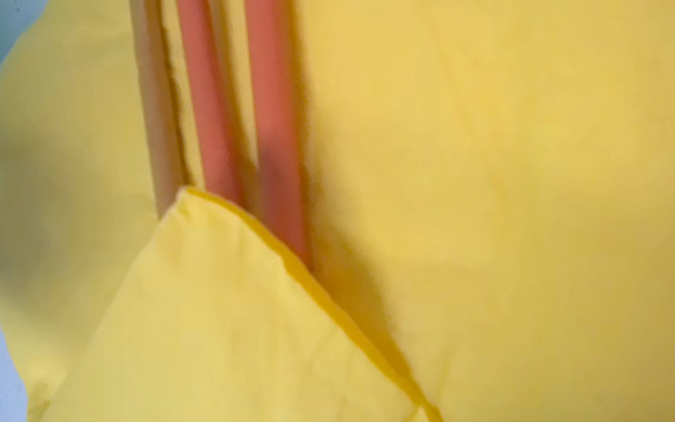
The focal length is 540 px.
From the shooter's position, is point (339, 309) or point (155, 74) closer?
point (339, 309)

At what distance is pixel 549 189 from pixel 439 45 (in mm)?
27

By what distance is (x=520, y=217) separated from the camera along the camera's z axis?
7.7 cm

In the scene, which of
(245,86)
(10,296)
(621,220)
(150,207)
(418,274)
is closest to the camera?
(621,220)

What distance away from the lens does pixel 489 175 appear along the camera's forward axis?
3.17 inches

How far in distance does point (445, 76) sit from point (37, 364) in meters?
0.16

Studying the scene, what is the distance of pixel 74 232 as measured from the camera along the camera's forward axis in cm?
15.6

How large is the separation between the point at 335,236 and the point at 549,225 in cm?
3.9

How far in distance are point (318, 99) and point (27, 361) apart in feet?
0.46

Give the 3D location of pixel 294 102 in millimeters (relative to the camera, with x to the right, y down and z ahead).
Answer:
(-8, -19, 103)

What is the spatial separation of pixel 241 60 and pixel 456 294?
6.2 centimetres

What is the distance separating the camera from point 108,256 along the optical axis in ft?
0.48

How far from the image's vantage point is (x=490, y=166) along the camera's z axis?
0.263ft

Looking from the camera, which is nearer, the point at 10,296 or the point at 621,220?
the point at 621,220

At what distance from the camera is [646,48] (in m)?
0.07

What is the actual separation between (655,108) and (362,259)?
51 mm

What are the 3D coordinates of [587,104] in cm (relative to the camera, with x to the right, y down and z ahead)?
(3.4, -1.3, 7.1)

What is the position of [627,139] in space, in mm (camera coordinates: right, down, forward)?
(38, -9, 68)

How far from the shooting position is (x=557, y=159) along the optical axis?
7.4 centimetres

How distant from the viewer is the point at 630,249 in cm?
6.9

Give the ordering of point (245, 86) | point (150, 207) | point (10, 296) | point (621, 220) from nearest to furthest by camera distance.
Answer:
point (621, 220) → point (245, 86) → point (150, 207) → point (10, 296)

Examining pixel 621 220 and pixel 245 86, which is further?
pixel 245 86

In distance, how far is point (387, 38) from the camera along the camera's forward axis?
91mm
